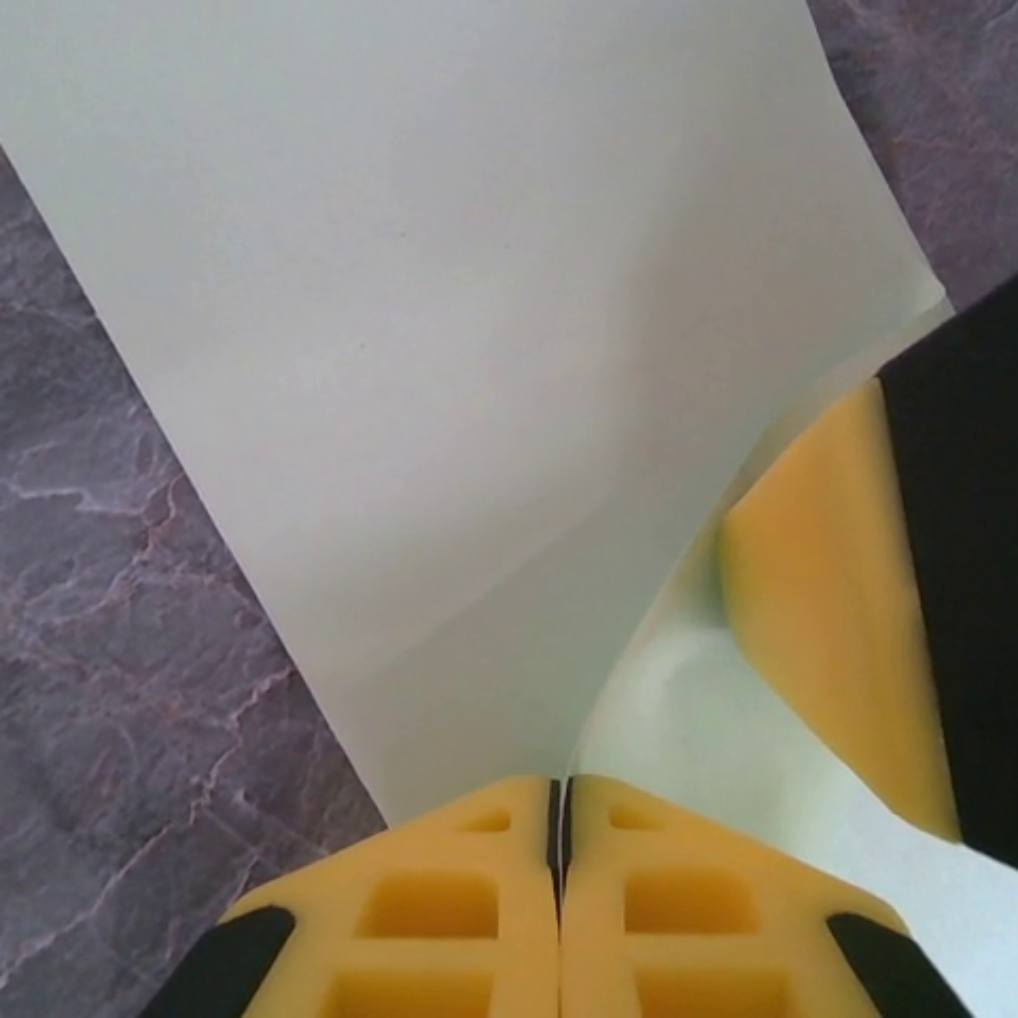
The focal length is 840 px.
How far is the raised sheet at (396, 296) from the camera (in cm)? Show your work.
Physical size: about 9.6 cm
Edge pixels: (163, 429), (824, 55)
Apparent size = sqrt((824 - 163)^2 + (429 - 55)^2) = 759 px
Distance from the camera = focal length * physical size / apparent size = 840 * 9.6 / 759 = 10.6 cm
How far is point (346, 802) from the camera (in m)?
0.092
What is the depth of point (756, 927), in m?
0.064
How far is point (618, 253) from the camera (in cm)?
10.2
